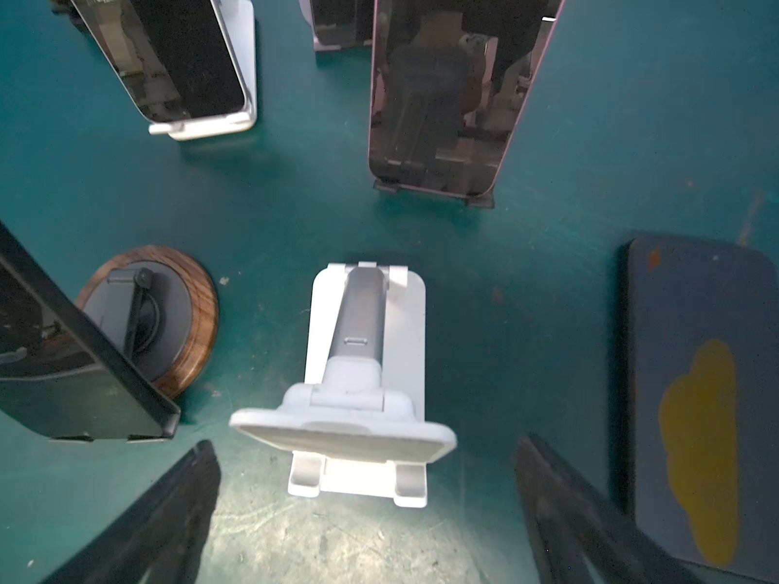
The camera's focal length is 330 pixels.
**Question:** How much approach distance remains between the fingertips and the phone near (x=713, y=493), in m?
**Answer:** 0.030 metres

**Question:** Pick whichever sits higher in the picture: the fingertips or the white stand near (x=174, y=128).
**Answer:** the white stand near (x=174, y=128)

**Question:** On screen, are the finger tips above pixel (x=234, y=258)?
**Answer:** no

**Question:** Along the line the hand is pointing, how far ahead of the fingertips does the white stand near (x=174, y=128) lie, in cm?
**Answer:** 17.8 centimetres

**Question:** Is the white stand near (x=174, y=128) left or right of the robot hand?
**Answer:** left

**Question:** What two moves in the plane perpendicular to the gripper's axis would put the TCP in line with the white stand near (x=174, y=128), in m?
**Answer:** 0.123 metres left, 0.066 metres up

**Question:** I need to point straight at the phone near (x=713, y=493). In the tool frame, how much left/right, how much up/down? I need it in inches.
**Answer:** 6.6 inches right, 2.8 inches down

